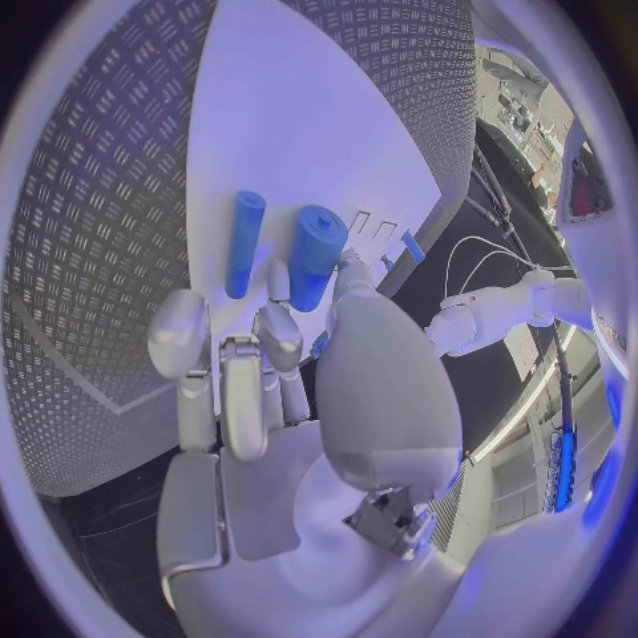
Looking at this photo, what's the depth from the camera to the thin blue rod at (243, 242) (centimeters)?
7.7
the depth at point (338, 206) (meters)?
0.123
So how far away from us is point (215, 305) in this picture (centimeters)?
11.1
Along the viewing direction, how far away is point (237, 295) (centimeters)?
9.7
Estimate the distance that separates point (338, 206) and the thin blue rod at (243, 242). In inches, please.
3.1
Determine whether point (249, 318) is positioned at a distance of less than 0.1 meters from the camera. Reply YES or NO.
NO
